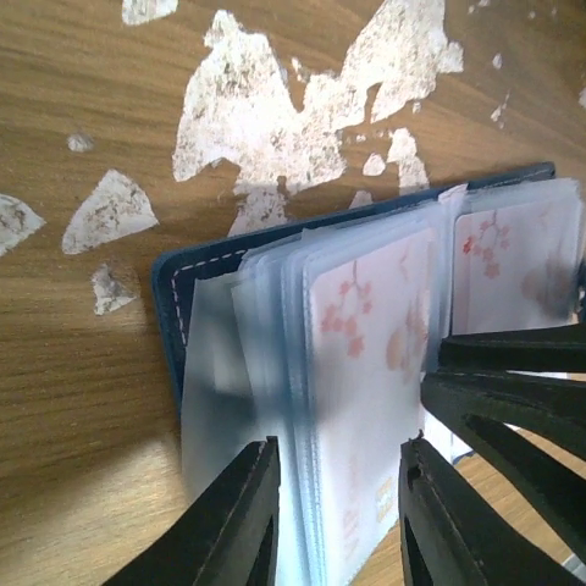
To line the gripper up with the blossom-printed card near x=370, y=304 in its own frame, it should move 7 mm right and 23 mm up.
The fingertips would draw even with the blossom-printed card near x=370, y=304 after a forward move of 28 mm.
